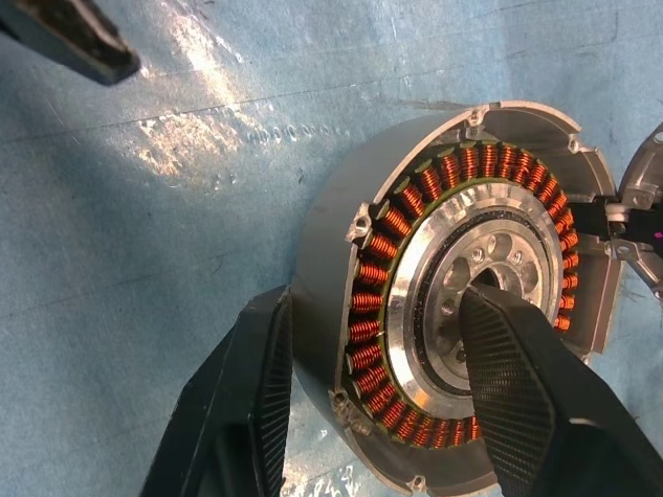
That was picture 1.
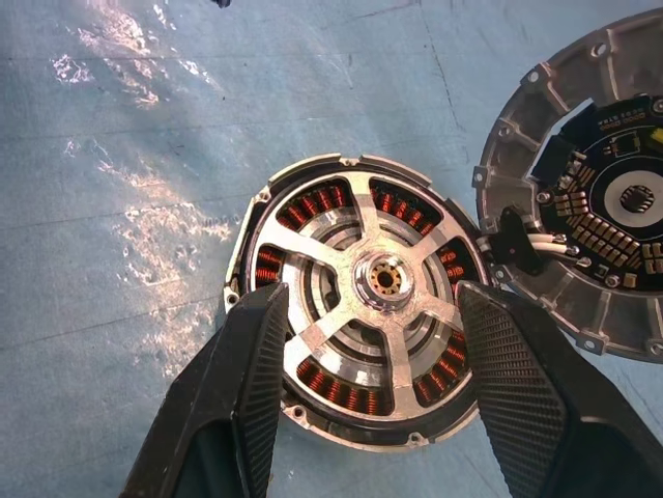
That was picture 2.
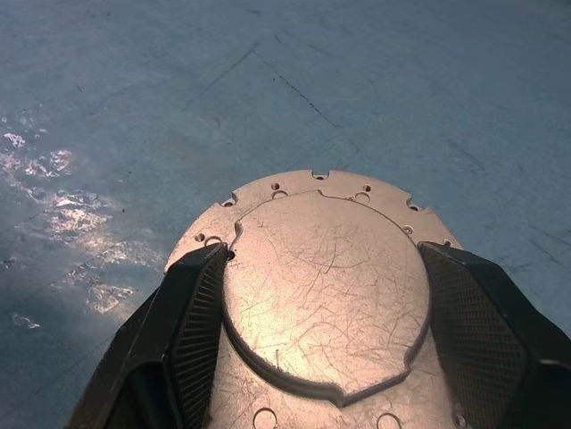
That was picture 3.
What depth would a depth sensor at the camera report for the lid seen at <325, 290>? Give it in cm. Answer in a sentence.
The depth of the lid seen at <325, 290> is 9.3 centimeters.
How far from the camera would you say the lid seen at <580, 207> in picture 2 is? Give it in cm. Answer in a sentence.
Relative to the camera, the lid seen at <580, 207> in picture 2 sits at a depth of 12.6 centimeters.
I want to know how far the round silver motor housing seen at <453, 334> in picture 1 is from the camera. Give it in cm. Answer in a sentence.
The depth of the round silver motor housing seen at <453, 334> in picture 1 is 10.4 centimeters.
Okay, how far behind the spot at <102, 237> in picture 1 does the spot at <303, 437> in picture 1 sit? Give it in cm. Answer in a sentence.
From the viewpoint, the spot at <303, 437> in picture 1 is farther than the spot at <102, 237> in picture 1 by approximately 2.6 centimeters.
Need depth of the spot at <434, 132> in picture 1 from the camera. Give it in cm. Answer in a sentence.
The scene depth at the spot at <434, 132> in picture 1 is 9.0 centimeters.
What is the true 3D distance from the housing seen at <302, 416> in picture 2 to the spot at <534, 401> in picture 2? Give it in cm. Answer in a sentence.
The housing seen at <302, 416> in picture 2 and the spot at <534, 401> in picture 2 sit about 6.9 centimeters from each other.
